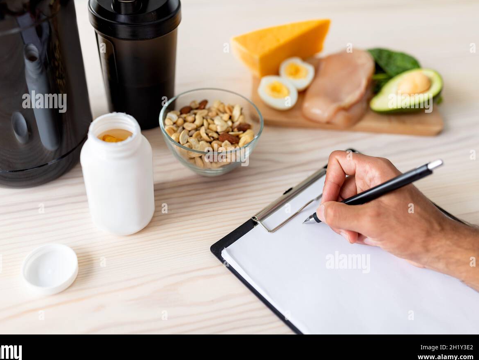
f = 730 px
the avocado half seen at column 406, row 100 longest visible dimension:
0.09 m
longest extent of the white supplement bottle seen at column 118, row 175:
0.11 m
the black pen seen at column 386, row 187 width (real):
0.01 m
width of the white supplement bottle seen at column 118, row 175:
0.06 m
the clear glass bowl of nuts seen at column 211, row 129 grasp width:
0.10 m
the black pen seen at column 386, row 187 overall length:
0.13 m
